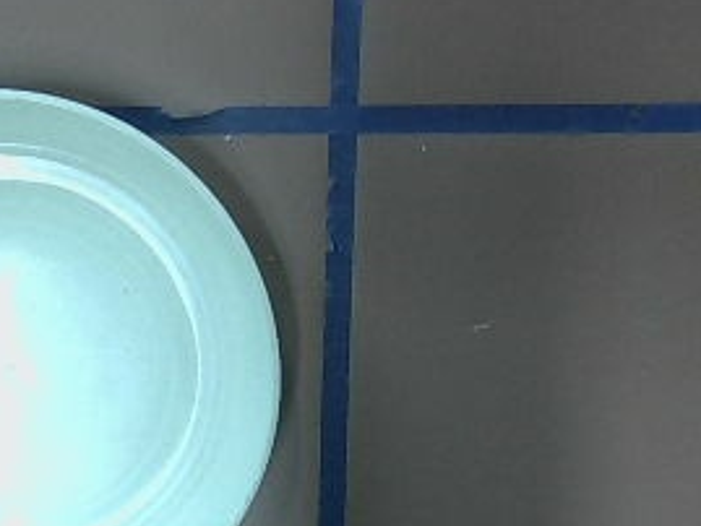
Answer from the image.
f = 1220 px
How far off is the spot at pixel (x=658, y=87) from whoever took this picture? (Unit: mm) 440 millimeters.
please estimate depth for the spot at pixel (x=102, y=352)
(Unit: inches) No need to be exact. 17 inches.
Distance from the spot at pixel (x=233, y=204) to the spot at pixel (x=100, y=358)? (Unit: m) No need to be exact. 0.07 meters.
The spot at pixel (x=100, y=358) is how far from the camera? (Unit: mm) 429 millimeters.
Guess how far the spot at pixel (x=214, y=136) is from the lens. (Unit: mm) 430 millimeters.
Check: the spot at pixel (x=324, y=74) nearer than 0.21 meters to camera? Nope.
